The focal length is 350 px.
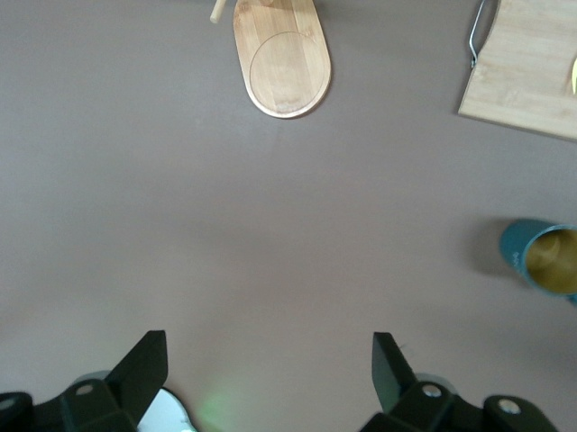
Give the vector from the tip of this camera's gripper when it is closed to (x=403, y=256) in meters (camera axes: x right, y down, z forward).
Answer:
(0.180, -0.007, 0.365)

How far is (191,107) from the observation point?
1.946ft

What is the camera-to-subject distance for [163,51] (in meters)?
0.595

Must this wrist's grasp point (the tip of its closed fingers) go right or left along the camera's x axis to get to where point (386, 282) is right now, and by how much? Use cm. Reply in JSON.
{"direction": "right", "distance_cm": 15.7}

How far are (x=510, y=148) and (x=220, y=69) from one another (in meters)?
0.453

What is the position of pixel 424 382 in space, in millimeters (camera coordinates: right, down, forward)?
(42, 51, 110)

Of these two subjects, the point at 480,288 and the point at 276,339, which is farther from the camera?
the point at 276,339

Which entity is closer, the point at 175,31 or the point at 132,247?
the point at 175,31

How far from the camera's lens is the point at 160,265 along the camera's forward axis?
0.647 metres

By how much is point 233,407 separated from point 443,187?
1.735ft

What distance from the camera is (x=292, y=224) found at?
570mm

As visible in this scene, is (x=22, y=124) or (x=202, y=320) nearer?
(x=202, y=320)

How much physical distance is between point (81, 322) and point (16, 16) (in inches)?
24.04

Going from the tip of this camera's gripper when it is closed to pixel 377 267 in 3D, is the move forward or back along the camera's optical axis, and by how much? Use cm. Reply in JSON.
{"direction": "forward", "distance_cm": 37.7}

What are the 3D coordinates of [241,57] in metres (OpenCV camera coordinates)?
(-0.079, -0.258, 0.551)

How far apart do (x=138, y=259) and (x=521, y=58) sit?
68.5 cm

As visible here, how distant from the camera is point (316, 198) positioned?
1.818ft

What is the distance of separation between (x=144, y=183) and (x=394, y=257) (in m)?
0.454

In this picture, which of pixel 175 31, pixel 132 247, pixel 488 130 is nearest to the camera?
pixel 488 130

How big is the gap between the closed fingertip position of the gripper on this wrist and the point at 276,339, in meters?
0.461

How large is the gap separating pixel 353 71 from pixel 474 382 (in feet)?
1.649

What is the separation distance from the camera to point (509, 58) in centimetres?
44.9

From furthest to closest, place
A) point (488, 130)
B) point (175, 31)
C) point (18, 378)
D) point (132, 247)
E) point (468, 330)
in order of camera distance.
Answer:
point (18, 378), point (132, 247), point (175, 31), point (468, 330), point (488, 130)

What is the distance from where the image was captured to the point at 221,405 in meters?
0.648

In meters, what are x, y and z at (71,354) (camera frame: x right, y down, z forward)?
(-0.465, 0.285, 0.733)

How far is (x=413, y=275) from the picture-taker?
529mm

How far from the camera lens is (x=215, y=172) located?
23.41 inches
